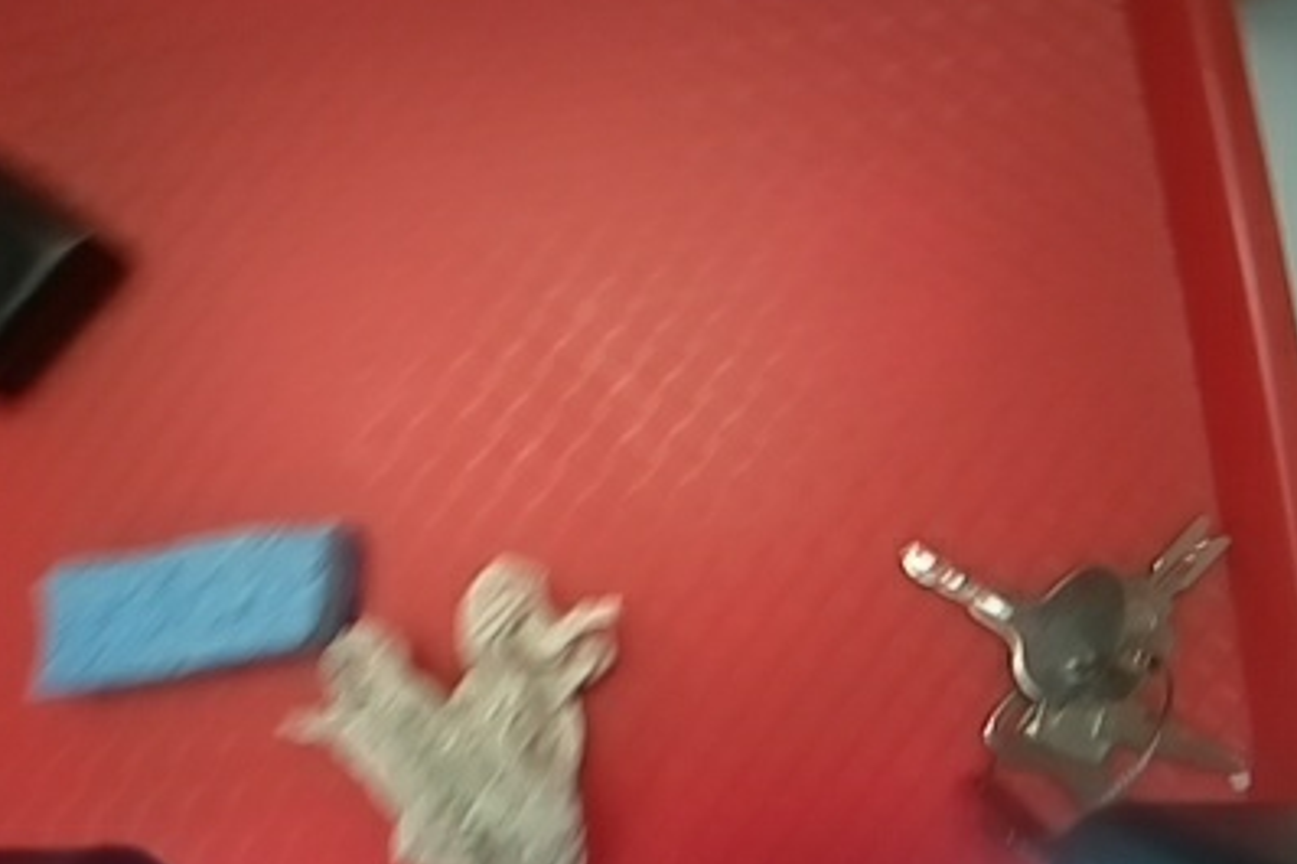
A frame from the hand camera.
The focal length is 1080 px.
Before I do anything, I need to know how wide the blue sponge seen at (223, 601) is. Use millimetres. approximately 28 millimetres
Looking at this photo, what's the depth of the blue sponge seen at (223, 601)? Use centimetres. approximately 23.1 centimetres
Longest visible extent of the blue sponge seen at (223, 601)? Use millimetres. approximately 71 millimetres
